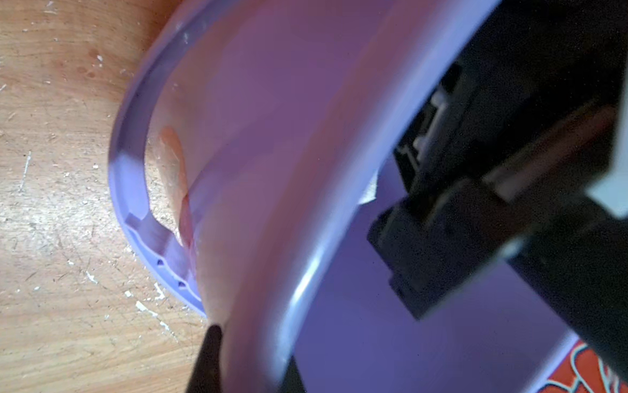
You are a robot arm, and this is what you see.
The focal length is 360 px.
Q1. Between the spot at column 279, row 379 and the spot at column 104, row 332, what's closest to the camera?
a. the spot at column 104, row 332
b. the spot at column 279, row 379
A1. b

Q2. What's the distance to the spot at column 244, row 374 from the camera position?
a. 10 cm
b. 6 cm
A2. b

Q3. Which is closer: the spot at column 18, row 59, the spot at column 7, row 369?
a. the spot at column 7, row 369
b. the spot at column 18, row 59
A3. b

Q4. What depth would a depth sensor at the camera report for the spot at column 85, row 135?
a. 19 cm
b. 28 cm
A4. a

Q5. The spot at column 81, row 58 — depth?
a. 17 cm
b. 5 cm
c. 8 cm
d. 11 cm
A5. a

